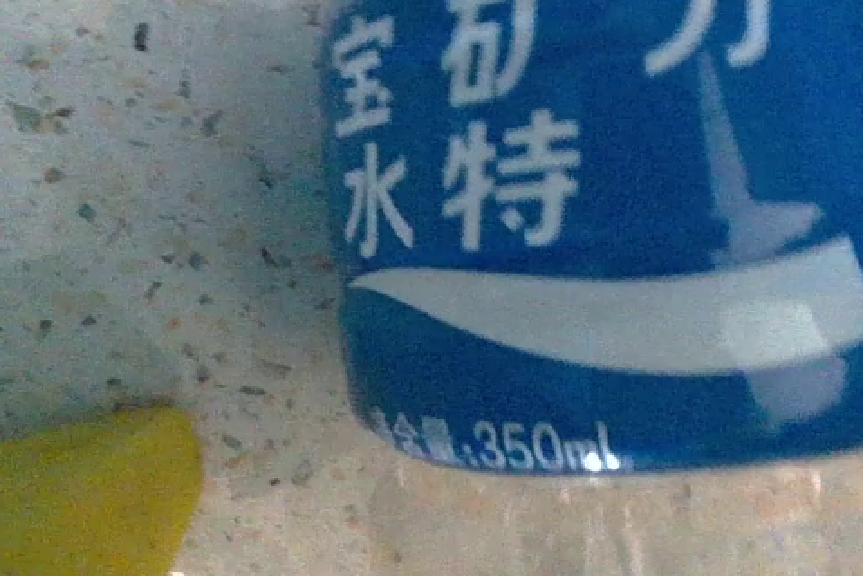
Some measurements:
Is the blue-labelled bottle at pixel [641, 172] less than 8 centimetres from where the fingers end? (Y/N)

Y

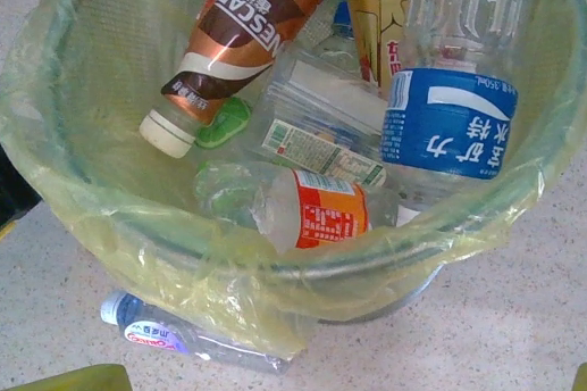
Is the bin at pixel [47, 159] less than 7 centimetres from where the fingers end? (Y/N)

N

